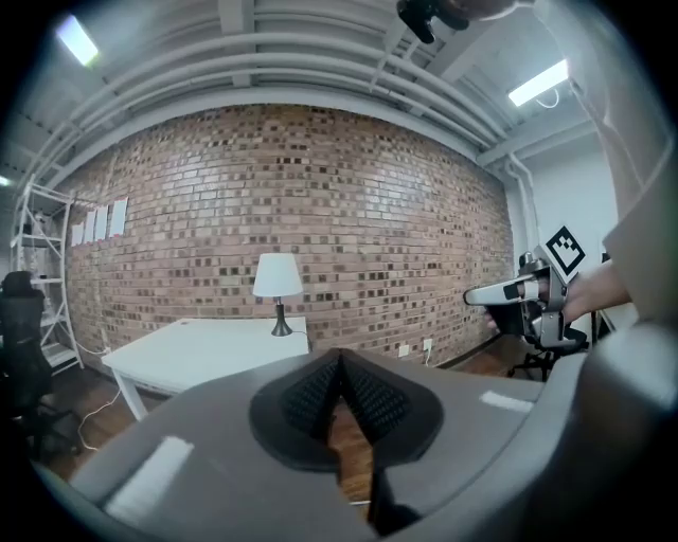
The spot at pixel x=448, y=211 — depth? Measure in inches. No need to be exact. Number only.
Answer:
50
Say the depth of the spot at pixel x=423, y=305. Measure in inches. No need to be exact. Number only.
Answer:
47
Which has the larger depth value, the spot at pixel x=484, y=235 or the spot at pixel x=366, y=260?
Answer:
spot at pixel x=484, y=235
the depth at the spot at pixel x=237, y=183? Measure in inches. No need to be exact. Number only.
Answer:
33
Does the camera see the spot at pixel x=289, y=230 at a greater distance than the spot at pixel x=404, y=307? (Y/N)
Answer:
N.
